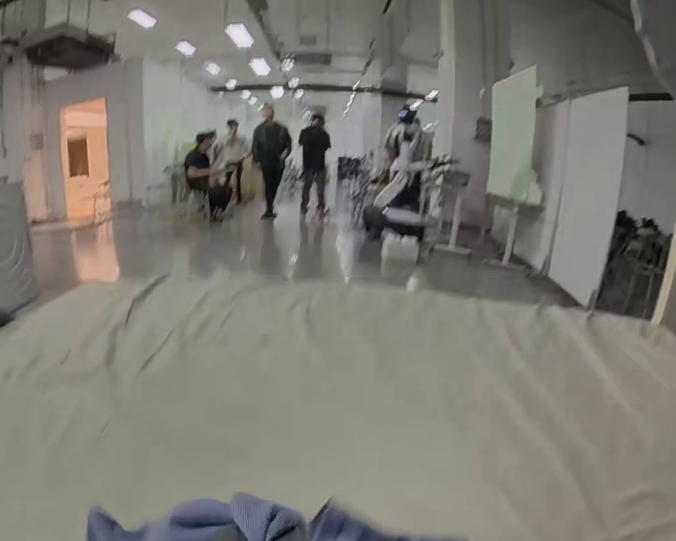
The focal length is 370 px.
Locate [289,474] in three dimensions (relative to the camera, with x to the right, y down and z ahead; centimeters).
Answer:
(-4.5, 21.1, 34.9)

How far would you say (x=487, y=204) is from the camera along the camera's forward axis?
537.3 centimetres

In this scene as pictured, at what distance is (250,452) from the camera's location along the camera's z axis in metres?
0.373

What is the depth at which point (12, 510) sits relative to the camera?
217mm

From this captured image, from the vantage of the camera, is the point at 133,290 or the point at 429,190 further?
the point at 429,190

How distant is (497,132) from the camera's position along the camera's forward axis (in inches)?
168.35

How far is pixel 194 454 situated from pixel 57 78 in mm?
8281

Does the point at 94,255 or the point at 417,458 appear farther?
the point at 94,255

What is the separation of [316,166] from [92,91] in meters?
4.521

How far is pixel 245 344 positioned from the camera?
2.043 ft

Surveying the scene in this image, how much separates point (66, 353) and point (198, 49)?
7.901 metres

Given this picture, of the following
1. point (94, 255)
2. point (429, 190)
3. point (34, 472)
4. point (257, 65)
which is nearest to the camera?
point (34, 472)

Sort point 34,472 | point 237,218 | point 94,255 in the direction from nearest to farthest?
point 34,472 < point 94,255 < point 237,218

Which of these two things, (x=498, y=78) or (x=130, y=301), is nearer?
(x=130, y=301)

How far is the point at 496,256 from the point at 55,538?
4516 mm

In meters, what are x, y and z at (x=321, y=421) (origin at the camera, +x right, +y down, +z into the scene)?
(-0.017, 0.187, 0.442)

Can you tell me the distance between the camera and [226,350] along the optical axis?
1.964 feet

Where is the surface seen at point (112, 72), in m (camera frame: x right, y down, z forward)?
(-3.821, -3.984, 5.653)

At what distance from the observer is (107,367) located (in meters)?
0.504

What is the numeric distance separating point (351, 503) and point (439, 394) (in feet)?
0.842

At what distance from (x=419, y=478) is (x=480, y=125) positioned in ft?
20.142

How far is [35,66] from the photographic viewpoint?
463.8cm

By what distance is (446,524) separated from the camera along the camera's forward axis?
1.002 ft
